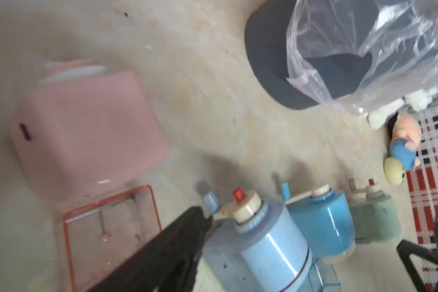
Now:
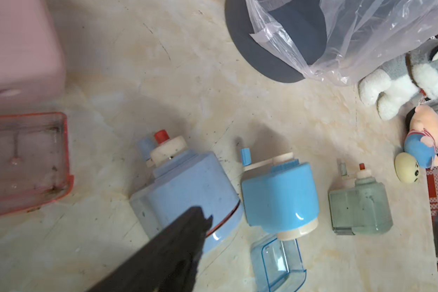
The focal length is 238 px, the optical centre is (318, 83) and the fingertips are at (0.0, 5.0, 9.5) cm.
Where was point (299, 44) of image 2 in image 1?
[330, 85]
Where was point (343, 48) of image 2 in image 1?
[369, 90]
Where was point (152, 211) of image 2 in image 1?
[242, 266]
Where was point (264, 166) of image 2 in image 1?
[304, 199]
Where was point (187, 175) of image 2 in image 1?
[275, 231]
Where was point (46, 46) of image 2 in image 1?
[156, 135]
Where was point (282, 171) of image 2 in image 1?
[323, 204]
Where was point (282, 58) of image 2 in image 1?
[310, 96]
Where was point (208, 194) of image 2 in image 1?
[290, 244]
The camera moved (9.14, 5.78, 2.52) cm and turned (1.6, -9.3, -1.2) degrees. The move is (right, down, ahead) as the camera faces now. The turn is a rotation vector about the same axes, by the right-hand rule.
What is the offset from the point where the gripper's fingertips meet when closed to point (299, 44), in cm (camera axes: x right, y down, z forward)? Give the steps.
Same point in image 1: (330, 85)
Lens distortion: small
With the camera's turn undone = (330, 85) rotated by (-1.6, 9.3, 1.2) degrees = (369, 92)
Disparity in x = 369 - 299 = 70 px
Pixels from centre = 369 - 318 = 51 px
Depth = (focal length * move right - pixels from centre * move ahead) / disparity = (238 * 9.14 - 51 * 2.52) / 70 = (2175.32 - 128.52) / 70 = 2046.8 / 70 = 29.2 cm
Right of the camera ≈ -2.3 cm
Down from the camera ≈ -4.5 cm
Offset = (right, down, depth) - fingertips = (-2.3, -4.5, 29.2) - (0.0, 5.0, 9.5) = (-2.3, -9.5, 19.7) cm
Between the fingers? no
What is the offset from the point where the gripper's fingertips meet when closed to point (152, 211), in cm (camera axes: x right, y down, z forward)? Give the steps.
Same point in image 1: (242, 266)
Lens distortion: small
With the camera's turn undone = (242, 266) rotated by (-1.6, 9.3, 1.2) degrees = (278, 268)
Disparity in x = 278 - 152 = 126 px
Pixels from centre = 278 - 318 = -40 px
Depth = (focal length * move right - pixels from centre * move ahead) / disparity = (238 * 9.14 - (-40) * 2.52) / 126 = (2175.32 - (-100.8)) / 126 = 2276.12 / 126 = 18.1 cm
Right of the camera ≈ -12.7 cm
Down from the camera ≈ 9.2 cm
Offset = (right, down, depth) - fingertips = (-12.7, 9.2, 18.1) - (0.0, 5.0, 9.5) = (-12.7, 4.2, 8.6) cm
Between the fingers? no
